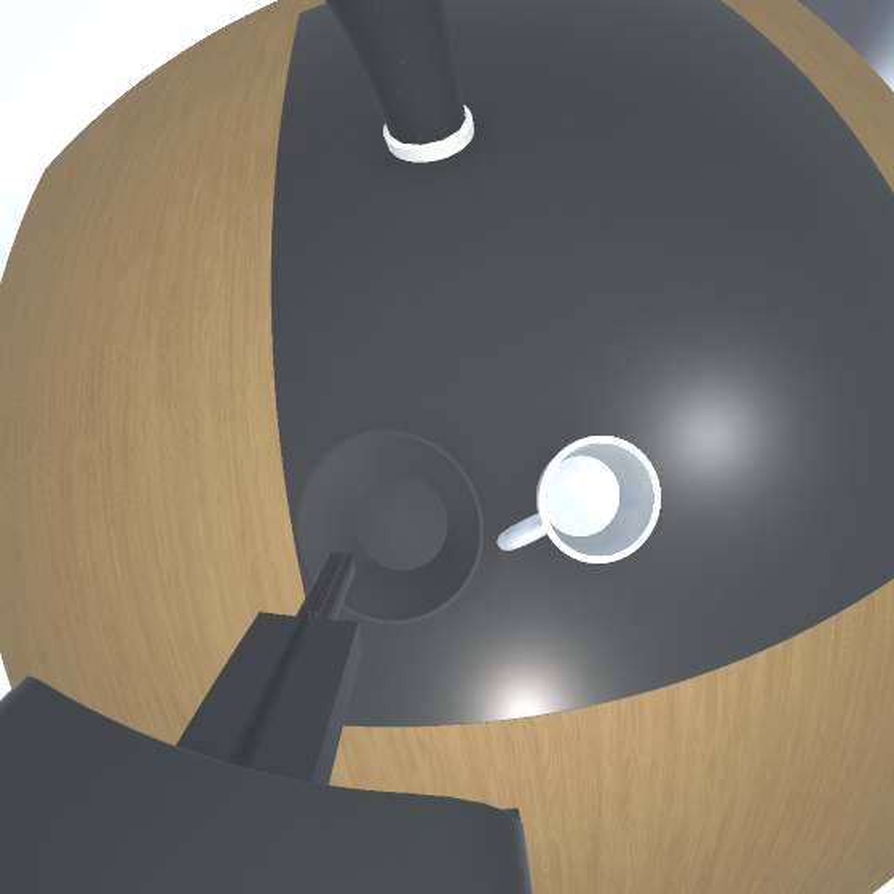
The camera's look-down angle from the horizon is 80 degrees.
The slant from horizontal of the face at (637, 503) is 87 degrees.
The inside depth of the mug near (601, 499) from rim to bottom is 6.4 centimeters.
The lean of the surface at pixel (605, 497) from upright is 90 degrees.
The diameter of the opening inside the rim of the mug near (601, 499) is 6.3 centimeters.
